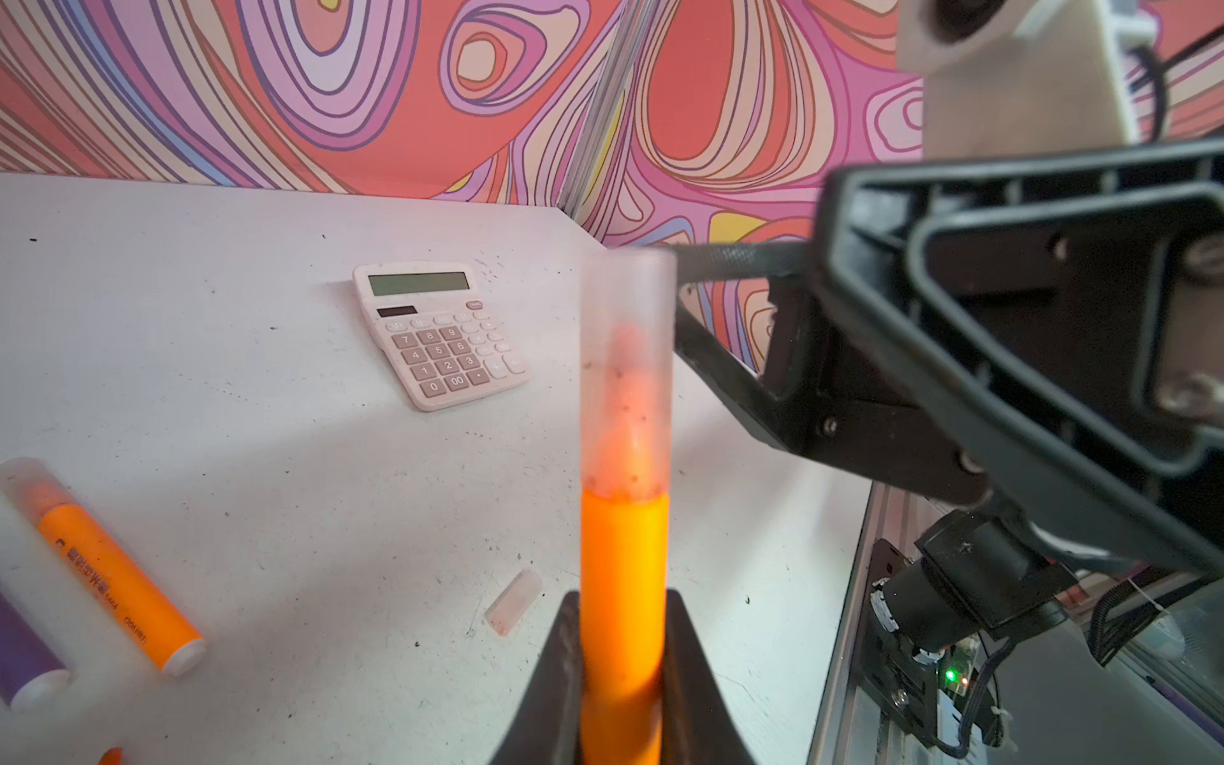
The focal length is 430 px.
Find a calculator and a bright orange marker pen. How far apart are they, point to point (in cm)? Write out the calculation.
Calculator: pixel (435, 327), depth: about 39.7 cm
Bright orange marker pen: pixel (129, 596), depth: about 19.3 cm
Difference across the image: about 14.4 cm
Depth difference = 39.7 - 19.3 = 20.4 cm
Distance = sqrt(difference across the image^2 + depth difference^2) = sqrt(14.4^2 + 20.4^2) = 25.0 cm
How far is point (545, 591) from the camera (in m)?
0.29
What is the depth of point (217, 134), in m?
0.45
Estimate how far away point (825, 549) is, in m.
0.45
